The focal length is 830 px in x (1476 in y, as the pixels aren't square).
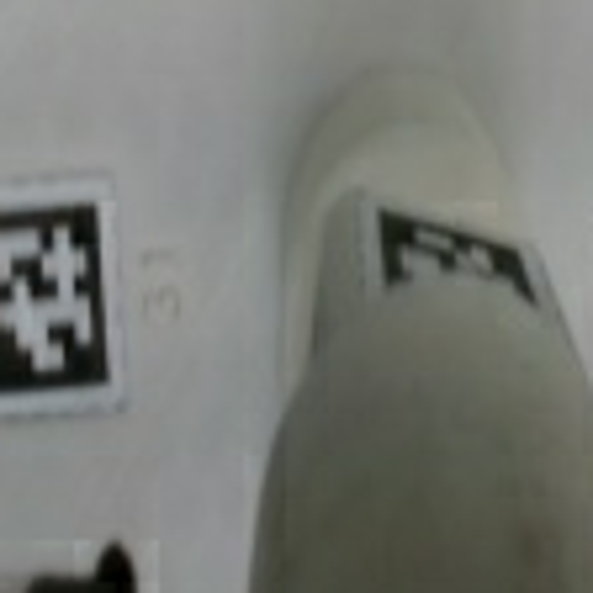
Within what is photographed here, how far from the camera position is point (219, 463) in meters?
0.154

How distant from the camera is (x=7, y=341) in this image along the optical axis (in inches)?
5.91

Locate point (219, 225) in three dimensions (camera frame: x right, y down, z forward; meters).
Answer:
(-0.013, -0.007, 0.146)

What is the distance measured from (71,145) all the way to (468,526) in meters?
0.092

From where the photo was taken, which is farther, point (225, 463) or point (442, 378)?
point (225, 463)

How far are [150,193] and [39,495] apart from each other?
0.037 meters

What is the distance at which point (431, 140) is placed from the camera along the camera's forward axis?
13.4 centimetres

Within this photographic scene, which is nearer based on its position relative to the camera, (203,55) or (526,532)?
(526,532)

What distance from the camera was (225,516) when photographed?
156mm

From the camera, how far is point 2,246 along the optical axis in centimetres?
14.7

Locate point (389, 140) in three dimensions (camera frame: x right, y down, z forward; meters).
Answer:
(0.015, -0.014, 0.134)

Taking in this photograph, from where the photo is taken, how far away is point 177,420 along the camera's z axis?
153 mm

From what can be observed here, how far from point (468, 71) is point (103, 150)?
0.061 m

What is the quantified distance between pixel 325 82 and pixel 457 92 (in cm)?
2.3

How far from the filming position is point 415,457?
77mm

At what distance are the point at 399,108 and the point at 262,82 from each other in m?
0.023

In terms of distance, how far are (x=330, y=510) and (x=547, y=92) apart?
80mm

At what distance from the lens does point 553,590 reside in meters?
0.066

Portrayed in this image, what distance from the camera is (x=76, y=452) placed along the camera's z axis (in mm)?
154

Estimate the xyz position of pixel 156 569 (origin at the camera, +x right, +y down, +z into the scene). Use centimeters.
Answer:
(-2.5, 2.7, 15.8)
